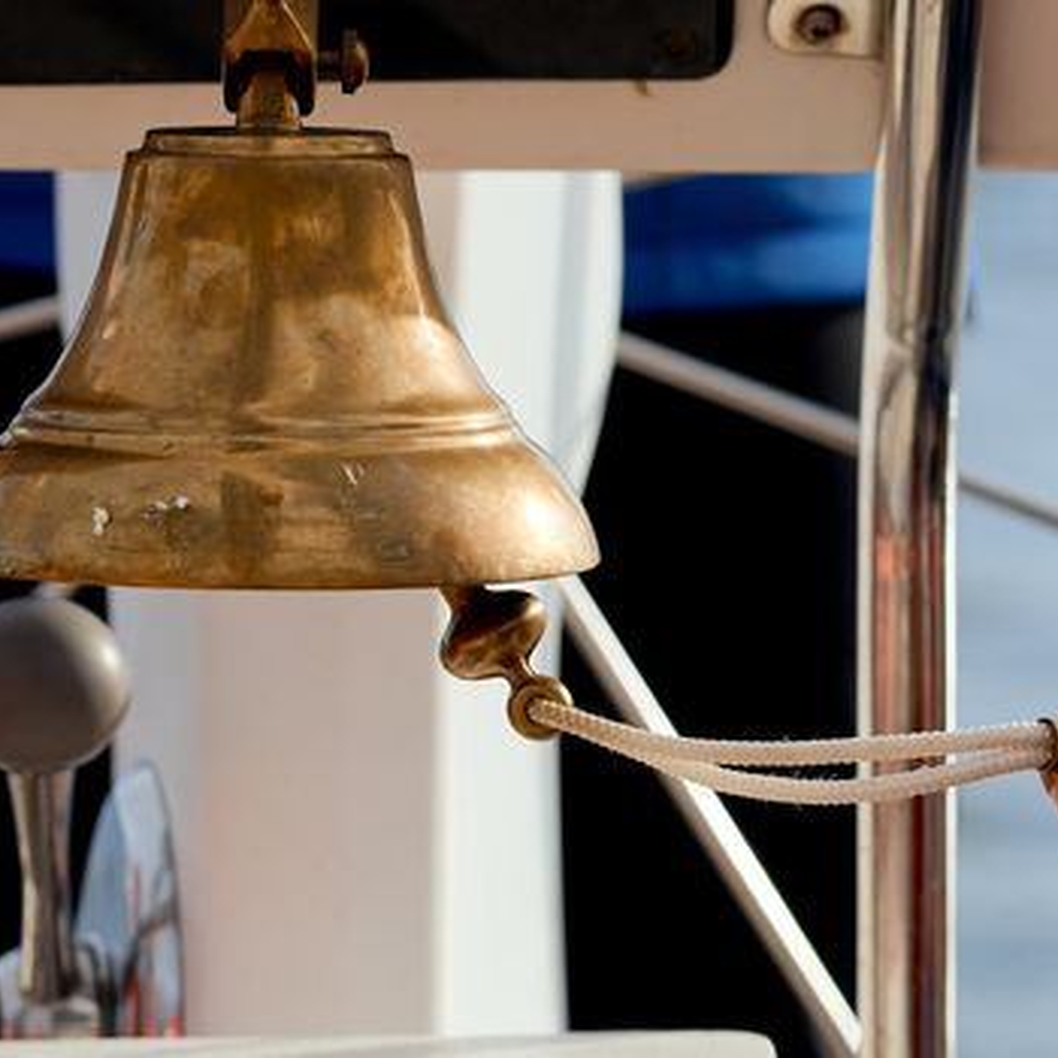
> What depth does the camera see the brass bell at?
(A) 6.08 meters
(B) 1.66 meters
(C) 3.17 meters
B
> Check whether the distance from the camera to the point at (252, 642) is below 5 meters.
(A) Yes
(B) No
A
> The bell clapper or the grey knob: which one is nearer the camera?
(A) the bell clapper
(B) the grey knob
A
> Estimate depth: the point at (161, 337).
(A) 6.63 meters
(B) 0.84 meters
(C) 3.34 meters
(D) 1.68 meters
D
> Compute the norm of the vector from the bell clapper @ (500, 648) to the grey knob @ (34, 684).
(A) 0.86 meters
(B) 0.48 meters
B
